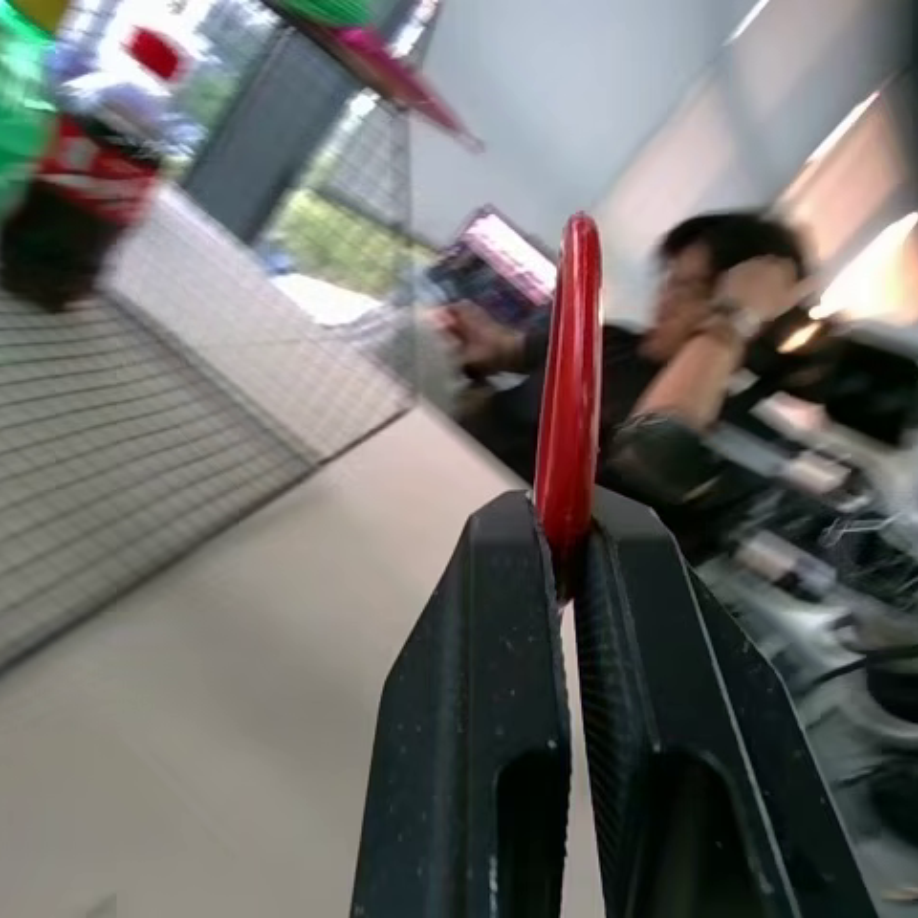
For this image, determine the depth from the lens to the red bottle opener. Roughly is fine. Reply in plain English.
It's roughly 8 cm from the lens.
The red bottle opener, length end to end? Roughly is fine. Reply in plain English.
I'd put the red bottle opener at 4 cm.
